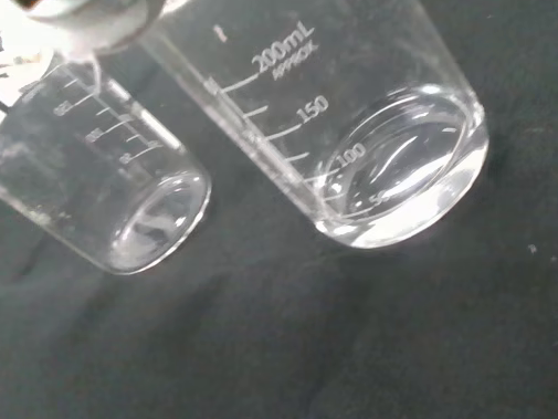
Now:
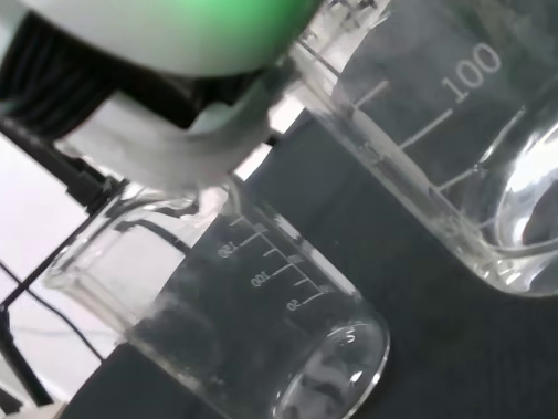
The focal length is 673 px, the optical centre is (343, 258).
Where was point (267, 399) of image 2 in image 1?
[109, 234]
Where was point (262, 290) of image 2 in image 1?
[97, 144]
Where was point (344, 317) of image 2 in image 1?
[172, 169]
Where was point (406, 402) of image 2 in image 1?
[221, 231]
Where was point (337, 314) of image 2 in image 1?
[166, 166]
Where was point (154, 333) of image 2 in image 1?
[7, 176]
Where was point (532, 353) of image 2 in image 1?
hidden
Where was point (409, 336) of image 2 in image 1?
[225, 183]
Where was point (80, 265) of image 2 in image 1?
out of view
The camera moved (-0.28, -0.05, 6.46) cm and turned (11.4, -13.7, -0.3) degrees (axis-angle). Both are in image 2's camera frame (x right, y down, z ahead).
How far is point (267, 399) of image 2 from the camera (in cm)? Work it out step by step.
In image 1: (109, 234)
Lens distortion: small
Corrected for the turn = (109, 234) rotated by (-11.4, 13.7, 0.3) degrees = (277, 367)
Disparity in y = 367 − 399 = -32 px
Pixels from centre = 367 − 258 = 109 px
Depth = (focal length × move down − pixels from centre × move ahead) ÷ disparity = (673 × (-0.05) − 109 × 6.46) ÷ (-32) = (-33.65 − 704.14) ÷ (-32) = -737.79 ÷ (-32) = 23.1 cm
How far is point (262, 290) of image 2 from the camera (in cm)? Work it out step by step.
In image 1: (97, 144)
Lens distortion: small
Corrected for the turn = (97, 144) rotated by (-11.4, 13.7, 0.3) degrees = (270, 281)
Disparity in y = 281 − 290 = -9 px, too small to triangulate
Depth ≈ 21.4 cm
